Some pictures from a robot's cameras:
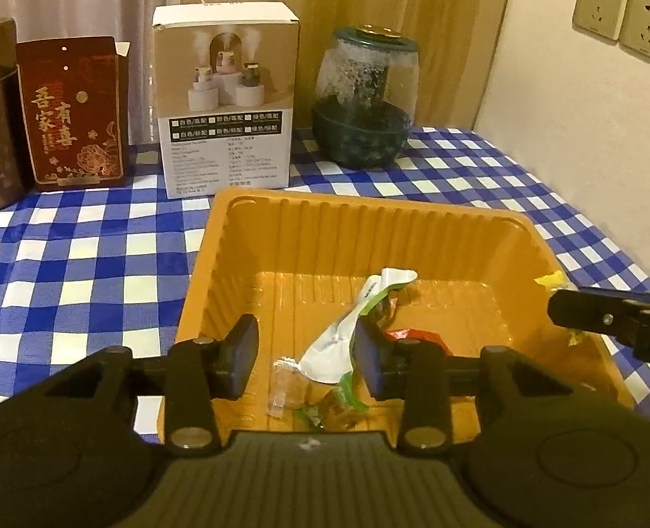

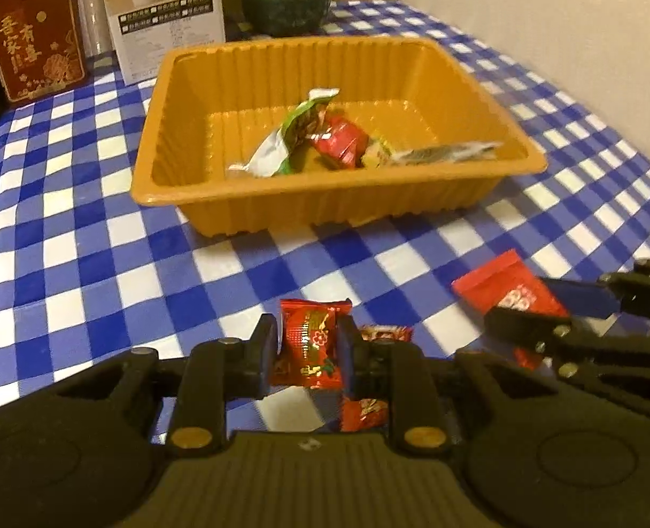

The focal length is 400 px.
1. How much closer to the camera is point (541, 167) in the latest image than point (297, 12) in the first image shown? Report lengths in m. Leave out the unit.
0.185
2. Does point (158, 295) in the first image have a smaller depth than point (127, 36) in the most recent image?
yep
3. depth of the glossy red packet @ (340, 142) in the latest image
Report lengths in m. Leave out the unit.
0.291
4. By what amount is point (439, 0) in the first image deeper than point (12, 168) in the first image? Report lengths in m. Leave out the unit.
0.159
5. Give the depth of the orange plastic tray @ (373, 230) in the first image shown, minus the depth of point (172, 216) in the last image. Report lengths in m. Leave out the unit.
0.044
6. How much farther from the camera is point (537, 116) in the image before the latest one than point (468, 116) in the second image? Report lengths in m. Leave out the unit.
0.223
